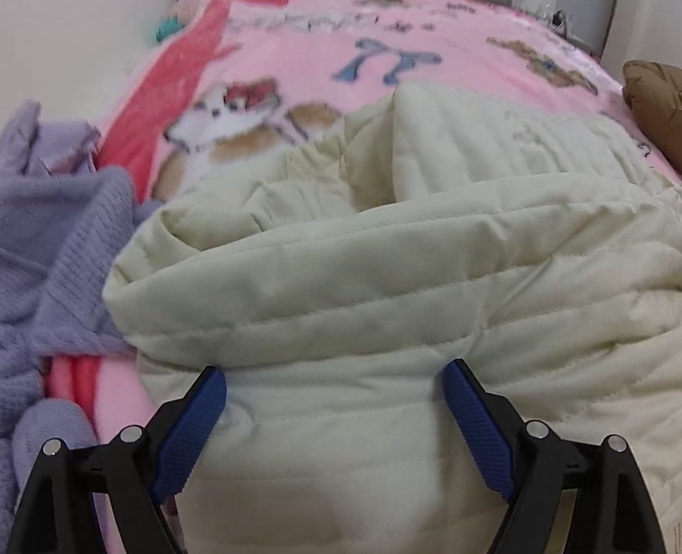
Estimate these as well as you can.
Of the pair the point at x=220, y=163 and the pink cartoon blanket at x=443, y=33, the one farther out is the pink cartoon blanket at x=443, y=33.
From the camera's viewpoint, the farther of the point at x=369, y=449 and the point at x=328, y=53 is the point at x=328, y=53.
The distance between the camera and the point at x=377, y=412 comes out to 0.107 m.
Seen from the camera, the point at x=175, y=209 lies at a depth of 0.118 m.
